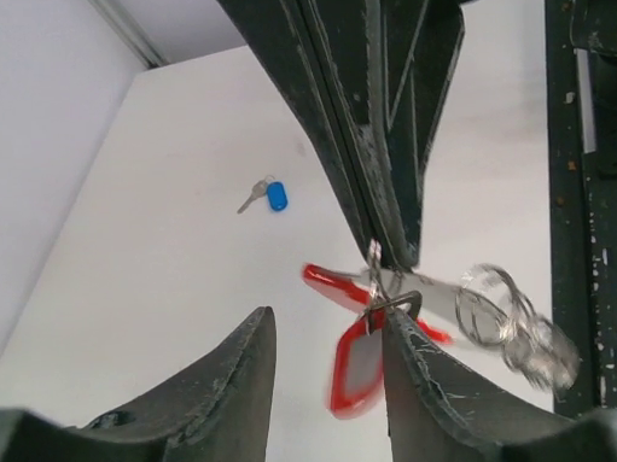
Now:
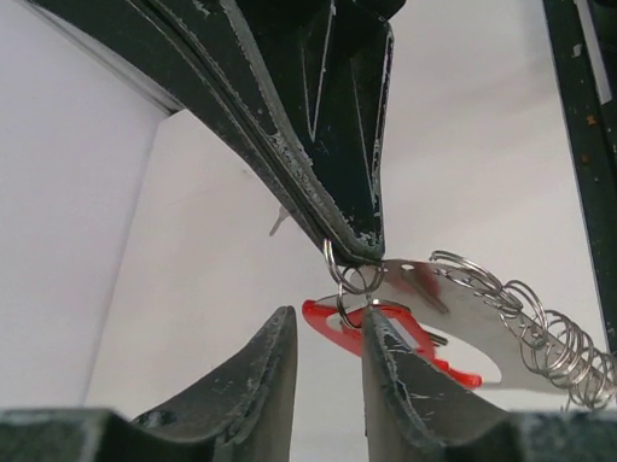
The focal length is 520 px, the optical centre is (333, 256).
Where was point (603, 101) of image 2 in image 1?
[586, 151]
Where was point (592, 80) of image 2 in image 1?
[579, 128]
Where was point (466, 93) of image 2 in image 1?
[459, 114]
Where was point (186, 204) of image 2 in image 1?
[153, 163]
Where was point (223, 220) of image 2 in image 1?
[191, 187]
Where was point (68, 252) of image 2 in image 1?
[15, 188]
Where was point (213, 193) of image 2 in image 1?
[184, 158]
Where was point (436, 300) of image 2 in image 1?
moved
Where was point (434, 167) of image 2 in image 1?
hidden
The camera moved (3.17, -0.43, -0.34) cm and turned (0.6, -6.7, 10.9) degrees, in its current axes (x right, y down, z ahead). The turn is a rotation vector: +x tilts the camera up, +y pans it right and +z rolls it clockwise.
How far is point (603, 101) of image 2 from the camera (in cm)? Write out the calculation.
In image 1: (586, 151)
Lens distortion: small
Corrected for the turn = (586, 151) rotated by (-0.6, 6.7, -10.9) degrees = (639, 95)
Disparity in x = 639 - 603 = 36 px
Pixels from centre = 639 - 333 = 306 px
Depth = (focal length * move right - pixels from centre * move ahead) / disparity = (520 * 3.17 - 306 * (-0.34)) / 36 = (1648.4 - (-104.04)) / 36 = 1752.44 / 36 = 48.7 cm
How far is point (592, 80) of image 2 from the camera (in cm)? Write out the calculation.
In image 1: (579, 128)
Lens distortion: small
Corrected for the turn = (579, 128) rotated by (-0.6, 6.7, -10.9) degrees = (626, 73)
Disparity in x = 626 - 592 = 34 px
Pixels from centre = 626 - 333 = 293 px
Depth = (focal length * move right - pixels from centre * move ahead) / disparity = (520 * 3.17 - 293 * (-0.34)) / 34 = (1648.4 - (-99.62)) / 34 = 1748.02 / 34 = 51.4 cm
